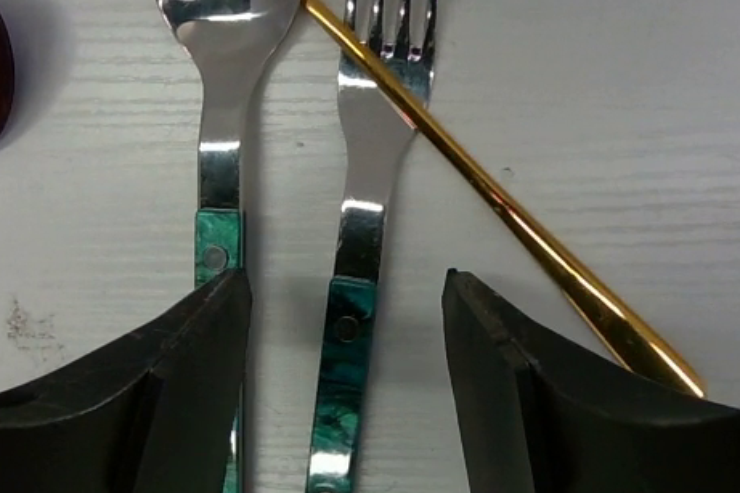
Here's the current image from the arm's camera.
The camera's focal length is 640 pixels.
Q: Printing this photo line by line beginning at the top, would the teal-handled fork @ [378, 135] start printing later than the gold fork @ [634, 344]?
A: No
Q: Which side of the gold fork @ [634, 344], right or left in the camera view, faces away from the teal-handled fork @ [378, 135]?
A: Right
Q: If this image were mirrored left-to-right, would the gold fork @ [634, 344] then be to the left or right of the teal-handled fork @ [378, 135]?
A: Left
